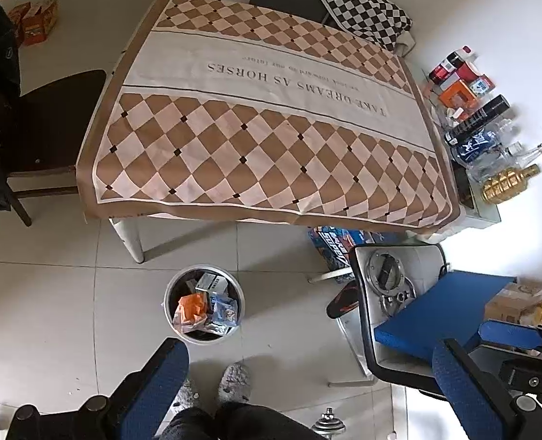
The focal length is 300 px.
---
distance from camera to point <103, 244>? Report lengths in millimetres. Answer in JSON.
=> {"answer_mm": 1063}
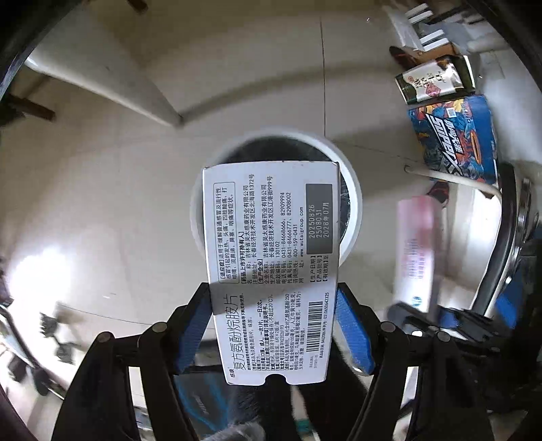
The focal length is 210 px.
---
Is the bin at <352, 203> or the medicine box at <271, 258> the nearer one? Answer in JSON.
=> {"answer": "medicine box"}
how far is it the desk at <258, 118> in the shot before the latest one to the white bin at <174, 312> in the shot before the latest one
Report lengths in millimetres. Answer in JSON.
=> {"answer_mm": 609}
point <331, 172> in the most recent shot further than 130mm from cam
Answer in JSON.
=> {"answer": false}
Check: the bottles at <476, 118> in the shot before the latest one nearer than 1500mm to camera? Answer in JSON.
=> {"answer": true}
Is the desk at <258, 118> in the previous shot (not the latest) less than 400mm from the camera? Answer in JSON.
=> {"answer": false}
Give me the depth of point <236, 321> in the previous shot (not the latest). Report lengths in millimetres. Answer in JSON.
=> {"answer_mm": 847}
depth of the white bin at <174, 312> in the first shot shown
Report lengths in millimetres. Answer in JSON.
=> {"answer_mm": 838}
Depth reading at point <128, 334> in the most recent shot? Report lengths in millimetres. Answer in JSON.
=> {"answer_mm": 563}
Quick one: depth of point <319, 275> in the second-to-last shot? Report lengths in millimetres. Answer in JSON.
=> {"answer_mm": 1306}
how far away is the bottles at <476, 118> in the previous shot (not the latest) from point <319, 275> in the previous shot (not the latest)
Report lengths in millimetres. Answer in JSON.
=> {"answer_mm": 924}
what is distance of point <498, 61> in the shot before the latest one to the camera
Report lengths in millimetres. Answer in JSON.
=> {"answer_mm": 742}
